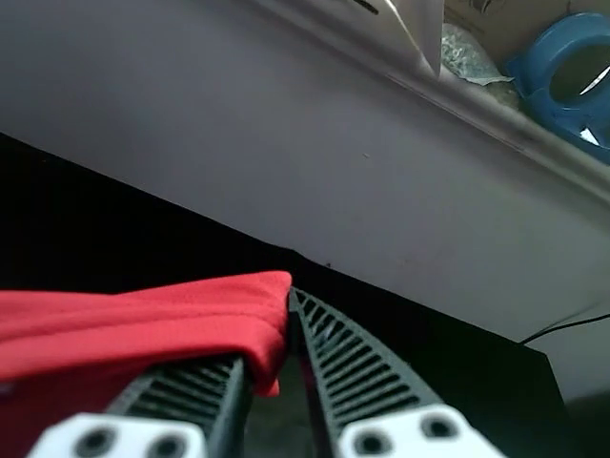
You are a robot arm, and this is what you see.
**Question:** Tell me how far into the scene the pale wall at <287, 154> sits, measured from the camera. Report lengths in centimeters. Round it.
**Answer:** About 43 centimeters

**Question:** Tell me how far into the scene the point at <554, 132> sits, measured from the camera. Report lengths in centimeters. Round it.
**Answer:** About 39 centimeters

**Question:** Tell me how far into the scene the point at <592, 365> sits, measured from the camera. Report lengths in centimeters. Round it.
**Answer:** About 60 centimeters

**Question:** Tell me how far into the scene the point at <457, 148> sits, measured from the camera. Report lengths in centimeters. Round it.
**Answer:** About 40 centimeters

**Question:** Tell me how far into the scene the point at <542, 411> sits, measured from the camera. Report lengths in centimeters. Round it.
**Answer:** About 53 centimeters

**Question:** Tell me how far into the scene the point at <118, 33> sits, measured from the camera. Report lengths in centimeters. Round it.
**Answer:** About 38 centimeters

